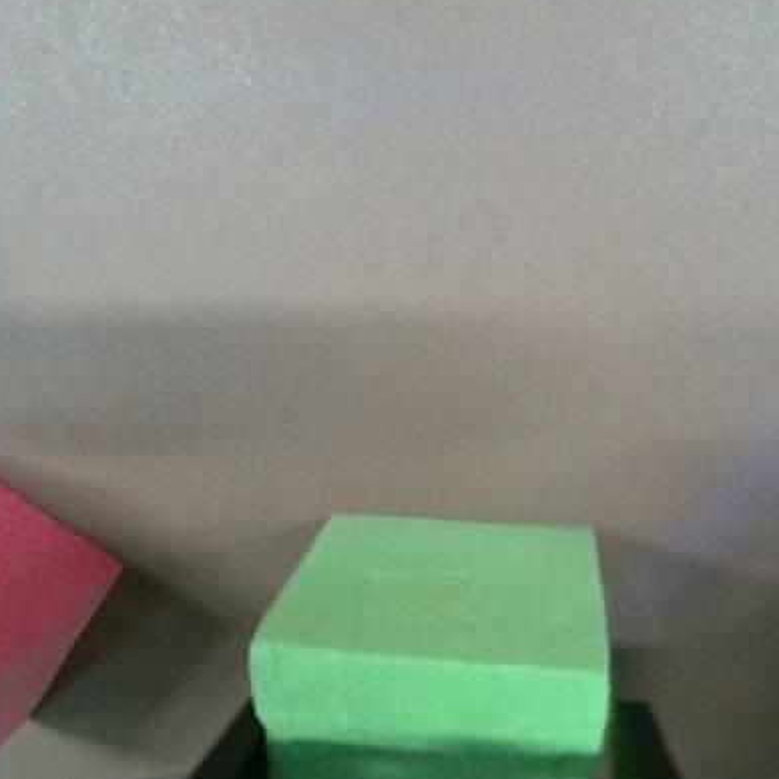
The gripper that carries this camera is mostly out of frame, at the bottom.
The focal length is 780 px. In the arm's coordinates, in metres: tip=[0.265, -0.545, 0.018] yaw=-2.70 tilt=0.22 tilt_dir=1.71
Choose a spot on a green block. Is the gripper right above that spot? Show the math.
Green block: pixel (432, 719)
Going straight down, the gripper lands at: (449, 758)
Error right in the image ≈ 0.002 m
Error up in the image ≈ 0.029 m
Image right, in the arm's axes = (cos(yaw), sin(yaw)) = (cos(-2.70), sin(-2.70)) = (-0.904, -0.427)
Image up, in the arm's axes = (-sin(yaw), cos(yaw)) = (0.427, -0.904)
Move = error right × image right + error up × image up = 0.002 × (-0.904, -0.427) + 0.029 × (0.427, -0.904) = (0.011, -0.027) m
Target = tip + move = (0.265, -0.545) + (0.011, -0.027) = (0.276, -0.572) m
Distance to move = √(0.011² + (-0.027)²) = 0.029 m
Lined up (within 0.02 m)? 0.029 ≥ 0.02, so no
